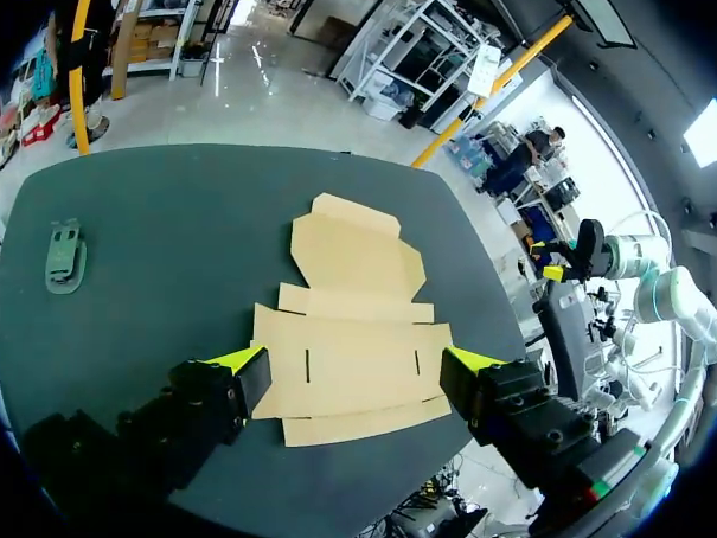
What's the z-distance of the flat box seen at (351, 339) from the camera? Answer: The flat box seen at (351, 339) appears at a camera distance of 34.8 cm.
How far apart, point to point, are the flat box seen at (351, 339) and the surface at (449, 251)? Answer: The flat box seen at (351, 339) and the surface at (449, 251) sit about 37.3 cm from each other.
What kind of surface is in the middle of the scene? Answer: A dark grey-green tabletop
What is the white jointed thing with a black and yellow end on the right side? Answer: It is a robot arm with a gripper on its end.
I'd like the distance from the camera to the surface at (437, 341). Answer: Looking through the camera, the surface at (437, 341) is about 43.6 cm away.
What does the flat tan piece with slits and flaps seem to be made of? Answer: It seems to be made of cardboard.
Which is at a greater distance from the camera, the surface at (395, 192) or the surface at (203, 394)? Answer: Between the surface at (395, 192) and the surface at (203, 394), the more distant from the lens is the surface at (395, 192).
